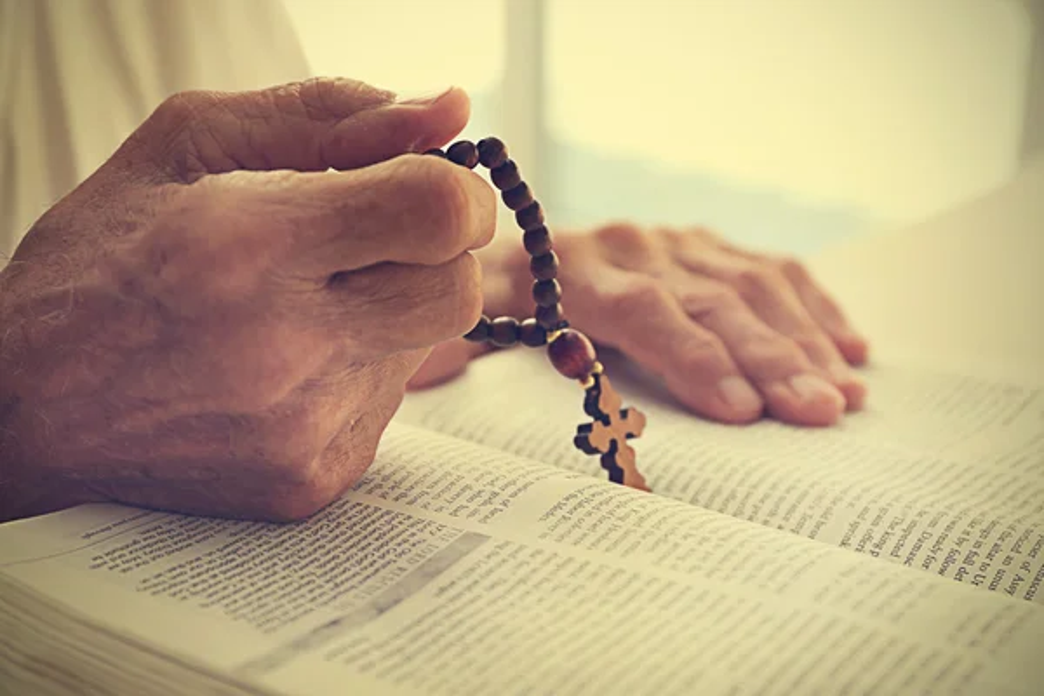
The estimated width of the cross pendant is 2cm.
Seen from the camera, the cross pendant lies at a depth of 38cm.
